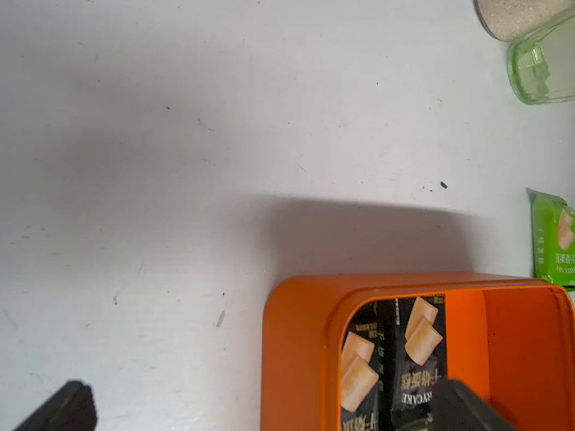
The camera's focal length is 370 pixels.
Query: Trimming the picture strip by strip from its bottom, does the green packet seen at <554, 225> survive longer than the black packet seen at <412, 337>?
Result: Yes.
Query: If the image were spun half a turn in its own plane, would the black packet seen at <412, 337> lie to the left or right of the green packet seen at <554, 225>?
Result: Right.
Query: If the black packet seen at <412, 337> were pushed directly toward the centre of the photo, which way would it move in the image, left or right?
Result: Left.
